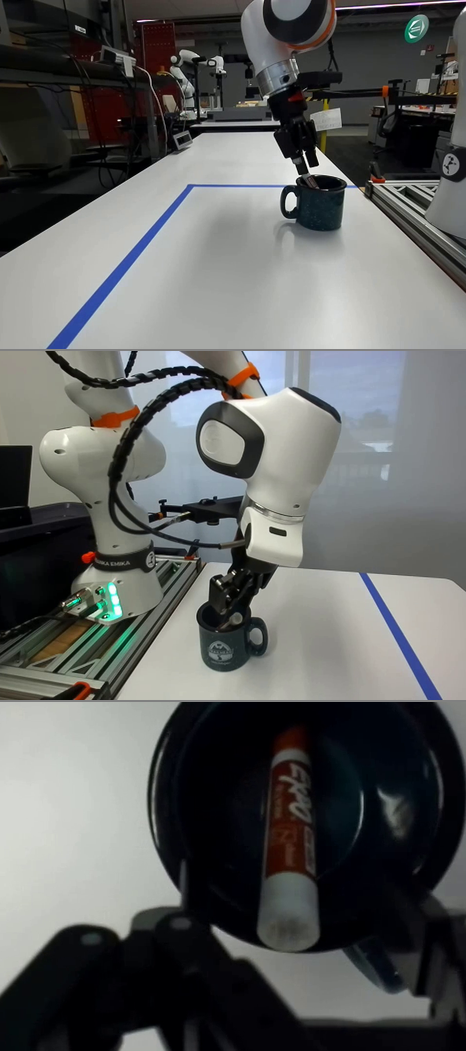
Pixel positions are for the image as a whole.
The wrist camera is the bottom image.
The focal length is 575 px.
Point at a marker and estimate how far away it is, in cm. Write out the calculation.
Pixel: (290, 832)
Opposite edges: (265, 839), (314, 839)
Apparent span = 314 − 265 = 49 px
Physical span ≈ 1.7 cm
Depth = focal length × physical span / apparent span = 575 × 1.7 / 49 = 19.9 cm
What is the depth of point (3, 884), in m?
0.289
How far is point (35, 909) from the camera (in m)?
0.289
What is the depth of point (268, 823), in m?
0.206
